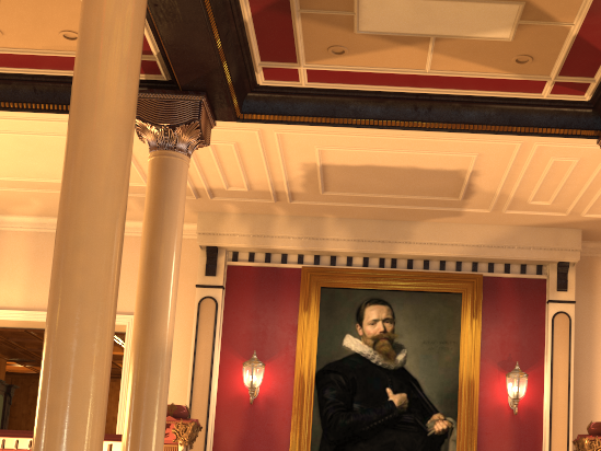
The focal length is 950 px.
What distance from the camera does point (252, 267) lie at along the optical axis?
44.2 feet

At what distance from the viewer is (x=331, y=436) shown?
1267 centimetres

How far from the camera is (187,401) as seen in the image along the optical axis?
12.9 metres

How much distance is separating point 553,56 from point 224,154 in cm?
431

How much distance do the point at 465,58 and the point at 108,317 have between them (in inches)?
177

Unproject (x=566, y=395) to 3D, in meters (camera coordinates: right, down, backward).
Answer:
(3.66, 2.30, -12.55)

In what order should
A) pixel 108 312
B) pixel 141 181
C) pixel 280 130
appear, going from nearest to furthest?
pixel 108 312 → pixel 280 130 → pixel 141 181

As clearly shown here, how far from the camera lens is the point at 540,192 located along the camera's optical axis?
38.4 ft

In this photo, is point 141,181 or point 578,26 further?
point 141,181

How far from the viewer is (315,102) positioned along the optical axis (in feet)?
30.2

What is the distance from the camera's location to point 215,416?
12.9 metres

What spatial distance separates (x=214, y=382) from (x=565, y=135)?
20.0ft

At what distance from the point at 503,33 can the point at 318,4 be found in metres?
1.52

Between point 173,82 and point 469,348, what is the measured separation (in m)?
5.88

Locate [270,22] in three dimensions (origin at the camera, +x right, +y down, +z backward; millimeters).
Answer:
(-244, -1620, -8094)

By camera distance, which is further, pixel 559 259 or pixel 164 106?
pixel 559 259

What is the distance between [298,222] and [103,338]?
8248 millimetres

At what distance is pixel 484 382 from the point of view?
41.9 ft

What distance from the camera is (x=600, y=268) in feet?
44.0

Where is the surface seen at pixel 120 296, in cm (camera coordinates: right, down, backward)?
(-250, 102, -1370)

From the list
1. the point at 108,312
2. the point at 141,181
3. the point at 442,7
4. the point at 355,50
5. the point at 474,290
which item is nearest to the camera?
the point at 108,312

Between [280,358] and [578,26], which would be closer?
[578,26]

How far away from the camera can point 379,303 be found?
43.3ft
